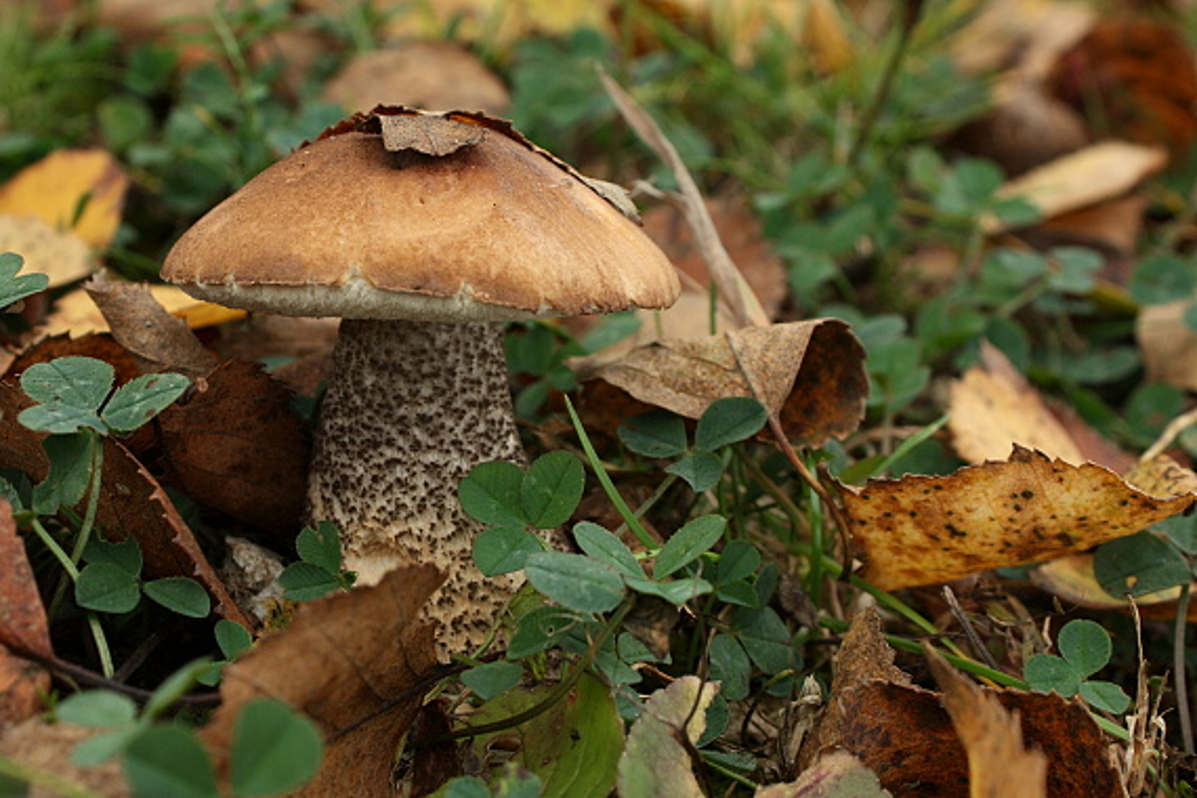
Measured side to side, is the mushroom stem near <414, 458> larger than 3.6 inches?
[A] Yes
[B] No
[B] No

Measured side to side, is the mushroom larger than 2 inches?
[A] Yes
[B] No
[A] Yes

Let me know the length of the brown mushroom cap. A rough figure will do.
3 inches

What is the maximum extent of the fallen leaf near <750, 370>? A rough figure will do.
2 inches

how far away is the fallen leaf near <750, 370> from the camera in this shot
[A] 13 inches
[B] 19 inches
[A] 13 inches

